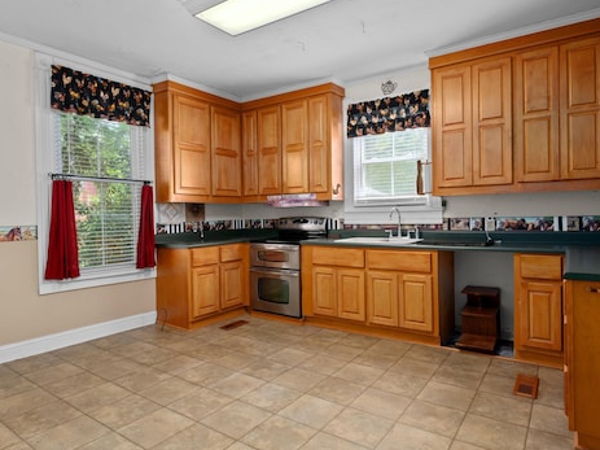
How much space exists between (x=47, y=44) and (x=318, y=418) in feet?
12.0

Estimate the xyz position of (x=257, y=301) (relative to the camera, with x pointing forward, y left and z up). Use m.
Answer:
(4.68, 0.46, -0.84)

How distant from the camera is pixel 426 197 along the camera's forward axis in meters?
4.07

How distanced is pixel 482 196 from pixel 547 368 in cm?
153

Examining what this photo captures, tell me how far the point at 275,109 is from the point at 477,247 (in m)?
2.80

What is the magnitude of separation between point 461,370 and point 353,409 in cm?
99

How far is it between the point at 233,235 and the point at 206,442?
10.7 feet

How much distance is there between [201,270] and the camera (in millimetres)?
4315

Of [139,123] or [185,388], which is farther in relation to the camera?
[139,123]

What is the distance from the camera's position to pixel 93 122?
13.2 ft

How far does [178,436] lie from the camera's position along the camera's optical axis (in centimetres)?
234

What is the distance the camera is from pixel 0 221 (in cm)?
346

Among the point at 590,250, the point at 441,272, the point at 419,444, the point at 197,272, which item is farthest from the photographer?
the point at 197,272

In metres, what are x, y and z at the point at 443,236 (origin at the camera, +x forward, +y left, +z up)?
(3.90, -1.37, -0.11)

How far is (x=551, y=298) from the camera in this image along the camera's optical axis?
2976 mm

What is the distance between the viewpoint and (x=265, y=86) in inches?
188

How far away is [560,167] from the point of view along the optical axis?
3164 millimetres

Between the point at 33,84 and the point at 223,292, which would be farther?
the point at 223,292

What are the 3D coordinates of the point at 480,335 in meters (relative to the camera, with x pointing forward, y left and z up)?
(3.52, -1.54, -0.93)

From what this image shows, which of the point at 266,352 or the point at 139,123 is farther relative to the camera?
the point at 139,123

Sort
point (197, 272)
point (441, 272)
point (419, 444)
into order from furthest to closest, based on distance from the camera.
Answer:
point (197, 272)
point (441, 272)
point (419, 444)

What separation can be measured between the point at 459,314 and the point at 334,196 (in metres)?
1.73

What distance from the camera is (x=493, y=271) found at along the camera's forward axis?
3702mm
